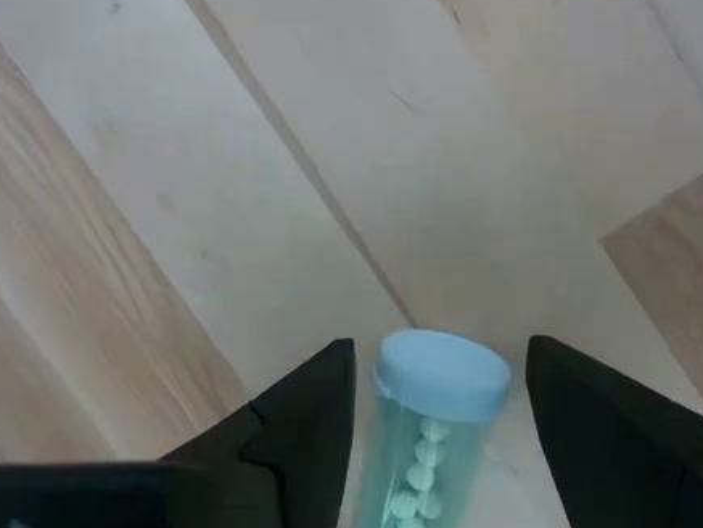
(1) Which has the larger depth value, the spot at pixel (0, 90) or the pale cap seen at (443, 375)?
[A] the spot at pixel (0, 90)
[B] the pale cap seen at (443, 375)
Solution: A
